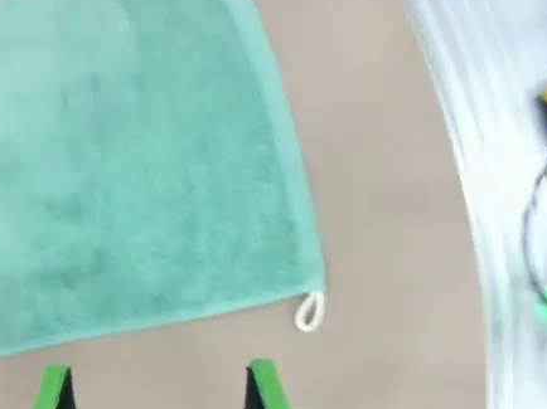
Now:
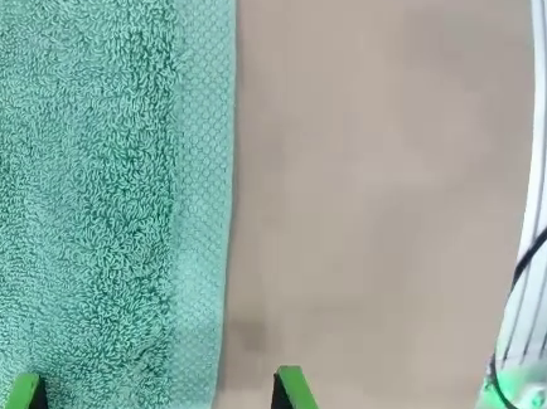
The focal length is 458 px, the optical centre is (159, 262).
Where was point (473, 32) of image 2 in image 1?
[393, 75]
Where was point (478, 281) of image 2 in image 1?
[440, 189]
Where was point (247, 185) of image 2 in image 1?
[313, 170]
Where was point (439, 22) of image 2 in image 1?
[374, 78]
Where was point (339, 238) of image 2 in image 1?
[358, 183]
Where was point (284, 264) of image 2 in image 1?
[338, 200]
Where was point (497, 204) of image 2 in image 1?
[435, 149]
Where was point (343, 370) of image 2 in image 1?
[384, 248]
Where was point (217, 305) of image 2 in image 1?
[314, 224]
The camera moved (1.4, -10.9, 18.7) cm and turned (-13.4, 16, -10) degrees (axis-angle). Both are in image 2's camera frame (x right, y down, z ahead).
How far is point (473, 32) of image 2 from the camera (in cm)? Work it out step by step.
Same point in image 1: (393, 75)
Lens distortion: too large to triangulate
Estimated depth ~ 12.0 cm
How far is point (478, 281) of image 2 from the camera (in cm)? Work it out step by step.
Same point in image 1: (440, 189)
Lens distortion: too large to triangulate
Estimated depth ~ 15.3 cm
